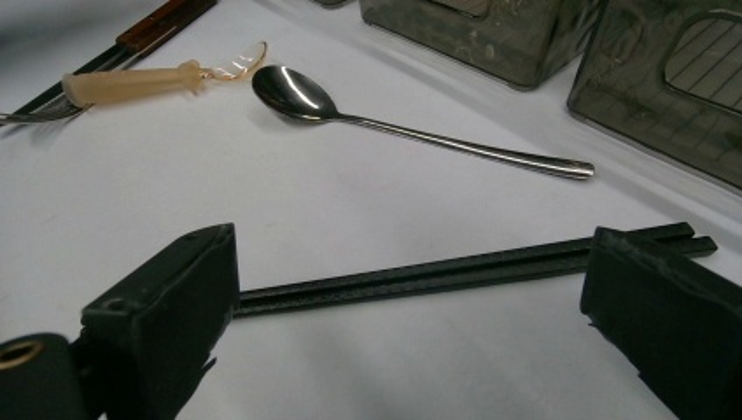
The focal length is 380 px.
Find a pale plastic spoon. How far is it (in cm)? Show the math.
Location: (119, 84)
Edges: (65, 93), (260, 62)
Span in the image = √((260 − 65)² + (93 − 62)²) = 197 px
Real span ≈ 12.0 cm
Distance from the camera = focal length × real span / span in the image = 380 × 12.0 / 197 = 23.1 cm
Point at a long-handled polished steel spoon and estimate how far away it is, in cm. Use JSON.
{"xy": [284, 88], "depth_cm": 20.8}
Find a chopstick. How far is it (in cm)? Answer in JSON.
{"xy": [541, 261], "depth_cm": 14.4}
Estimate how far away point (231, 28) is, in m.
0.299
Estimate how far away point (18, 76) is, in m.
0.282
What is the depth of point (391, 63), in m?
0.243
